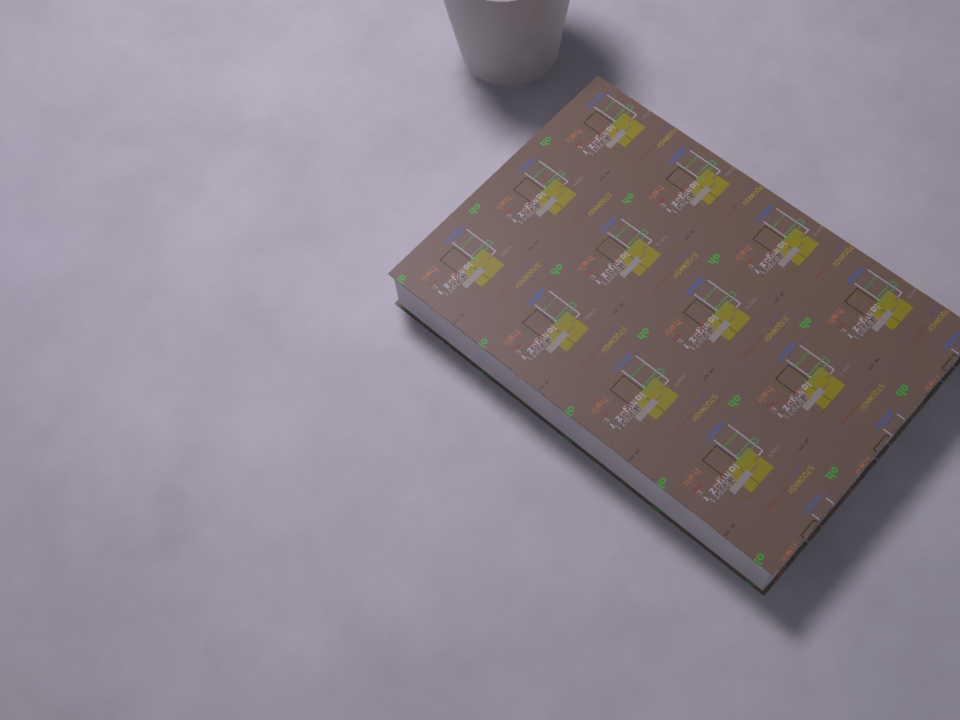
[INFO] depth to the book seen at (682,327): 68.5 cm
[INFO] the point at (777,311) observed depth: 68.7 cm
[INFO] the point at (49,622) camera range: 66.6 cm
